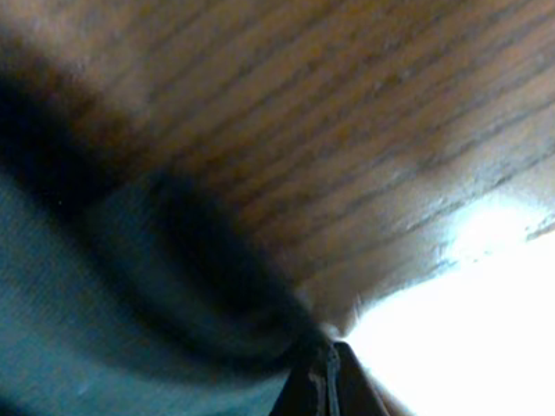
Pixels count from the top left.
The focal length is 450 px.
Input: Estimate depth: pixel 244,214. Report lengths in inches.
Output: 3.6 in
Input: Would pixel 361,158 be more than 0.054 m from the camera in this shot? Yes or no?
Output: yes
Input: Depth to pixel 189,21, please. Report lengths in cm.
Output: 7.7 cm
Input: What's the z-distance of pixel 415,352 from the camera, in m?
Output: 0.100 m
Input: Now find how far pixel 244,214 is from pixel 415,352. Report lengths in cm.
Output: 5.0 cm
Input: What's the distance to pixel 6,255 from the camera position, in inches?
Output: 3.8 in
